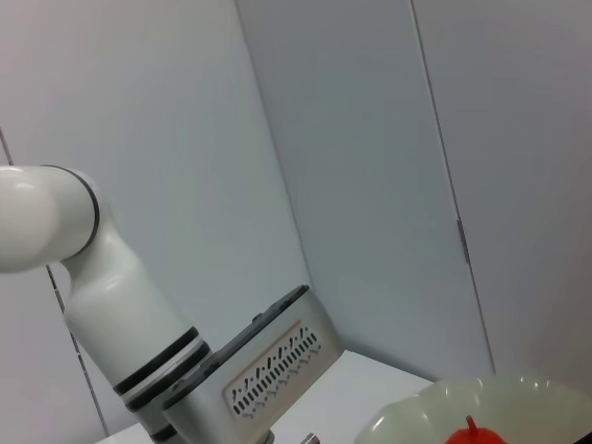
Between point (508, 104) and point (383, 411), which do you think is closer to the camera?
point (508, 104)

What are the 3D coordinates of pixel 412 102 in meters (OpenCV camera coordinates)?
(0.119, -0.122, 0.648)

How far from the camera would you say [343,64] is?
736 mm

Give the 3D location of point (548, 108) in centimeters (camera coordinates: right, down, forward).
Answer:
(19.9, -8.9, 50.5)

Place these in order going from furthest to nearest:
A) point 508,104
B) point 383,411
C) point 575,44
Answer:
1. point 383,411
2. point 508,104
3. point 575,44

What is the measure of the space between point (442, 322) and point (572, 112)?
0.313 meters

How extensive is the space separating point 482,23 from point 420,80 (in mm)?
100

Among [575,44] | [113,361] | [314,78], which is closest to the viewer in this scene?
[113,361]

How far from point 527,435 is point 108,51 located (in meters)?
0.684

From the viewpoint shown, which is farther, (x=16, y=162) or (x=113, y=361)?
(x=16, y=162)

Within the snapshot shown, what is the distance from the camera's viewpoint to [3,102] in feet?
2.609

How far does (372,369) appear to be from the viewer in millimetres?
849

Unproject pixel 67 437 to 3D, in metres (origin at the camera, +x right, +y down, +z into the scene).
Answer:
(-0.310, 0.292, 0.859)

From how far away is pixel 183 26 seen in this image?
0.900 metres

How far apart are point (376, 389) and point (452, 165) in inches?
12.57

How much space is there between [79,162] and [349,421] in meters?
0.480

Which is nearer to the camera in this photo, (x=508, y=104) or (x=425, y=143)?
(x=508, y=104)

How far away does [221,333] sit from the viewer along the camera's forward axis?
37.62 inches

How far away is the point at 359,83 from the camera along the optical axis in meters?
0.720

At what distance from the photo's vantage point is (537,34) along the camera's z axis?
49.4 centimetres

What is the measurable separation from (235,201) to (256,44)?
0.231 metres

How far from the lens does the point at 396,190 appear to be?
721 mm

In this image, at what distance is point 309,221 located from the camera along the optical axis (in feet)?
3.121
